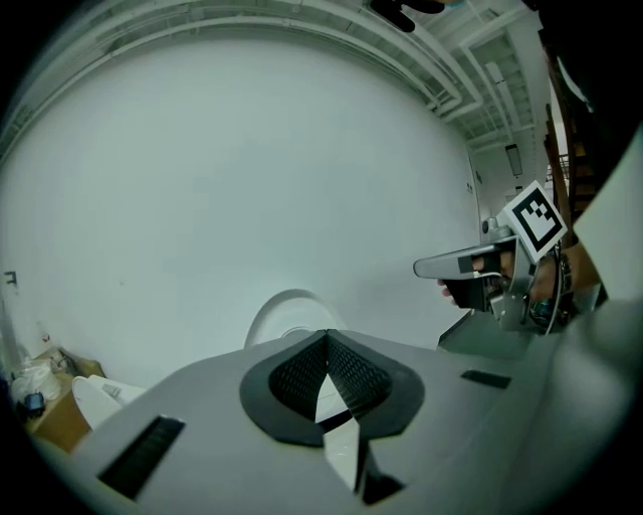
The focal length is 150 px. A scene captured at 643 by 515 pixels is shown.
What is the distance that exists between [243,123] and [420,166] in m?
1.068

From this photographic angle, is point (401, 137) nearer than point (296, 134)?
No

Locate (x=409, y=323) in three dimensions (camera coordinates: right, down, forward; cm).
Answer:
(53.0, 41.8, 82.2)

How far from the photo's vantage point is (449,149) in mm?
1097

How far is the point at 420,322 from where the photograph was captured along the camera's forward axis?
0.869 m

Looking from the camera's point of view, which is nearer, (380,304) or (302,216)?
(302,216)

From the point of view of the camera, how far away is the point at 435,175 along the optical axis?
36.72 inches

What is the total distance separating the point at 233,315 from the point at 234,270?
16.5 centimetres

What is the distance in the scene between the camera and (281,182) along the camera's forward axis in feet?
1.748

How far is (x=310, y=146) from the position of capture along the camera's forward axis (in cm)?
56.8

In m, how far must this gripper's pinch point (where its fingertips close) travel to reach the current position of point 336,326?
0.485

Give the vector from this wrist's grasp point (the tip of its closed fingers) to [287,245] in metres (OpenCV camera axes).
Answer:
(-0.139, -0.090, 0.440)

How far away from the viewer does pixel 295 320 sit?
50.1 centimetres

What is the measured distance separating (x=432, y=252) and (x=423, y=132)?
994 mm

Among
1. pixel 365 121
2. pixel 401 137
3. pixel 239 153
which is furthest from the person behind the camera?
pixel 401 137

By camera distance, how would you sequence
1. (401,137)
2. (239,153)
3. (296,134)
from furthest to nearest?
(401,137)
(296,134)
(239,153)

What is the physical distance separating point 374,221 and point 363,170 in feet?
0.841

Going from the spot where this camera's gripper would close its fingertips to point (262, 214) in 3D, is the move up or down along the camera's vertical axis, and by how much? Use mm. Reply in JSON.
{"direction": "up", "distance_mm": 200}

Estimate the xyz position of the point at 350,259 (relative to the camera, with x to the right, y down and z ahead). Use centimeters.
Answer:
(11.5, 1.4, 64.6)

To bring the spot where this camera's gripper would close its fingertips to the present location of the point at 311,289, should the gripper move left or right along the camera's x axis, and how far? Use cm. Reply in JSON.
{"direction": "left", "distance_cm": 5.3}

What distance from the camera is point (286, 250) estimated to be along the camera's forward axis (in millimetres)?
549

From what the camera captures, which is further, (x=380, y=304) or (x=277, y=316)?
(x=380, y=304)

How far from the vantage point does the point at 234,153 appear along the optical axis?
1.512 ft

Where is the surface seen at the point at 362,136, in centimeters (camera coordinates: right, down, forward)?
(20.3, -62.6, 66.5)

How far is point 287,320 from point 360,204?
1.849ft

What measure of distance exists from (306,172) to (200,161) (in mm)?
414

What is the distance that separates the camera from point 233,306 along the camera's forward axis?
0.481 metres
